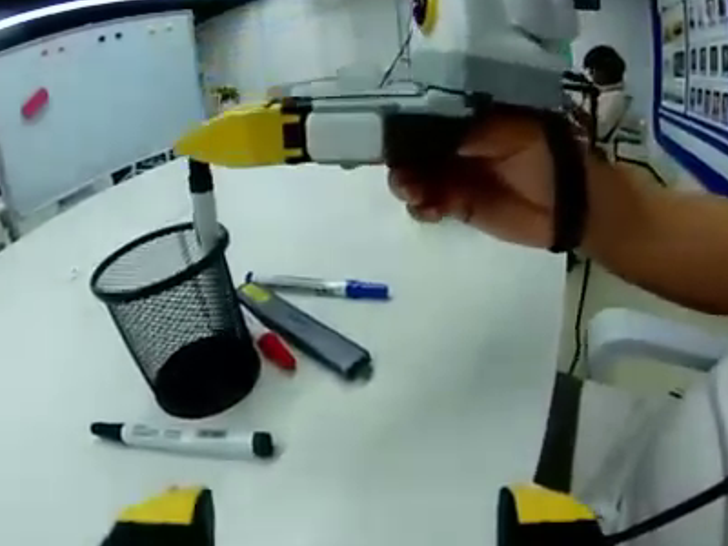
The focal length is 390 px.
Prompt: the camera and the whiteboard marker @ column 201, row 206 less than 10 centimeters apart?
Response: No

Prompt: Please tell me the depth of the blue-capped marker @ column 324, row 288 as seen from the camera.
Response: 32.2 centimeters

Prompt: What's the camera's distance to the dark laser pointer @ column 304, row 332?
Response: 26.6 centimeters

Prompt: Is the separation between pixel column 541, row 195 and the camera under 40 centimeters?
Response: Yes

Prompt: Can you measure the blue-capped marker @ column 324, row 288 to the dark laser pointer @ column 304, row 332?
Response: 6.3 centimeters

Prompt: Find the depth of pixel column 84, row 392.
Response: 24.0 centimeters

Prompt: In terms of distance from the camera, does pixel column 210, row 40 exceed pixel column 586, row 408?
Response: Yes

Prompt: Camera distance of pixel column 457, row 337?
Response: 26.1 centimeters

